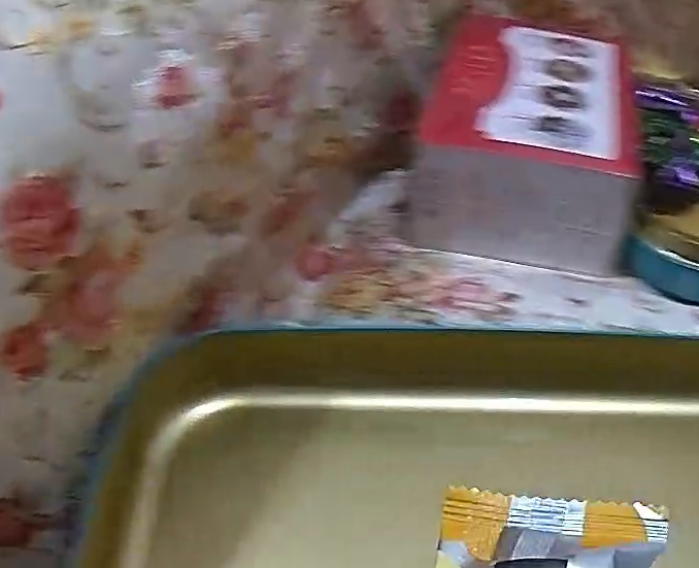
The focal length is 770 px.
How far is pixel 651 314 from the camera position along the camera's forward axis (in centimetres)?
32.7

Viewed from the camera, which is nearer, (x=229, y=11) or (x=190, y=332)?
(x=229, y=11)

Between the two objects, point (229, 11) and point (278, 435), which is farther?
point (278, 435)

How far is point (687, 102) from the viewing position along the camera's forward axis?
37.7 cm

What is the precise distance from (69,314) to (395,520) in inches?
4.93

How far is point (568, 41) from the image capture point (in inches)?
15.84

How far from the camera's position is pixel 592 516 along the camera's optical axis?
15.1cm

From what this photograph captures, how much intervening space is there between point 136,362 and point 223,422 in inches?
1.79

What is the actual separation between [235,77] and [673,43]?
0.321 meters

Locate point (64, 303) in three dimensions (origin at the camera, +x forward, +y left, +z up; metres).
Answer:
(0.212, 0.083, -0.003)

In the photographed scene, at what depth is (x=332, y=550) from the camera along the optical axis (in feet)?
0.791

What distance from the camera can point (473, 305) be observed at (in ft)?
1.100

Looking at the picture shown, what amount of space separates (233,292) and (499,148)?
12.7 cm

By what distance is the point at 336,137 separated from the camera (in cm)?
35.1

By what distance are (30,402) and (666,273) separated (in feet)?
0.872

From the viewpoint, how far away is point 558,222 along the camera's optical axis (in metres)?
0.339

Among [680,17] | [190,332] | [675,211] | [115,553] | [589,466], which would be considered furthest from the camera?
[680,17]

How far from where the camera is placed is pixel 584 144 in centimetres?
32.8

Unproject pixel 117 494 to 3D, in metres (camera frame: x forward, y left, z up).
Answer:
(0.239, 0.079, -0.065)

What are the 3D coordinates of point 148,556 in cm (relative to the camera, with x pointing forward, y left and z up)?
(24.2, 7.0, -8.7)

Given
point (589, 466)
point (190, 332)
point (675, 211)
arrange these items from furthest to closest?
1. point (675, 211)
2. point (190, 332)
3. point (589, 466)

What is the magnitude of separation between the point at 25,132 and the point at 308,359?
135 mm

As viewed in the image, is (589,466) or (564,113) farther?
(564,113)
